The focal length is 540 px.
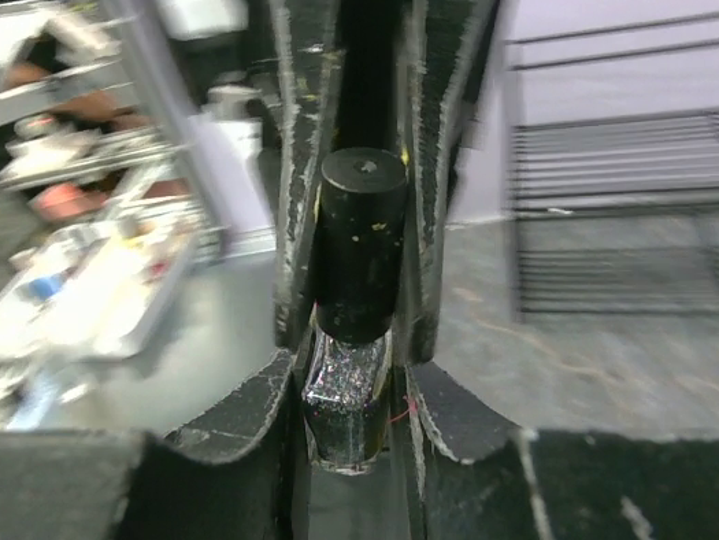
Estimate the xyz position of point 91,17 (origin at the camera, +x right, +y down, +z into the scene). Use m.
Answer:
(-0.316, -0.298, 0.619)

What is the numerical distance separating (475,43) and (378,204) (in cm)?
4.7

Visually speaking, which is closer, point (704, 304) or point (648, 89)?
point (704, 304)

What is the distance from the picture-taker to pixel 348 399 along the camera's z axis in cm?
10.4

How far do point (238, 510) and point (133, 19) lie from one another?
2.302ft

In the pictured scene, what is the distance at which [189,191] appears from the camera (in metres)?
0.788

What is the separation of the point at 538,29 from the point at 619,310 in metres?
0.347

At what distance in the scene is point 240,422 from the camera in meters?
0.080

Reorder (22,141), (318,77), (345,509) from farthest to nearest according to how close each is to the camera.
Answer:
1. (22,141)
2. (345,509)
3. (318,77)

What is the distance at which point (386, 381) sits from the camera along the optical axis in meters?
0.109

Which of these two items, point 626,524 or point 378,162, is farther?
point 378,162

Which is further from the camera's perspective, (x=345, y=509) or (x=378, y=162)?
(x=345, y=509)

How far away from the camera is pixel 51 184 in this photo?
4.206 ft

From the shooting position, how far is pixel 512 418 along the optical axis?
1.670 feet

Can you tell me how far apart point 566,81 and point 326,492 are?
567 mm

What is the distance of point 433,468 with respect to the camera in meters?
0.070

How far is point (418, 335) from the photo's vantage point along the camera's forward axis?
11.0 cm

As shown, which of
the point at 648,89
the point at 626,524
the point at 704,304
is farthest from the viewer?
the point at 648,89

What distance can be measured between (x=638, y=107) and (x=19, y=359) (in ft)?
2.963

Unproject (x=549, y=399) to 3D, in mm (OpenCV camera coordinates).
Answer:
(183, 124, 515)

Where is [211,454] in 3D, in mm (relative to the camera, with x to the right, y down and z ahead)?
(-17, 21, 63)

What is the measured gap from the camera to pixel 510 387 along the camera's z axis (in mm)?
536

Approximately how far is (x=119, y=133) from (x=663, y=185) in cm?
114.2
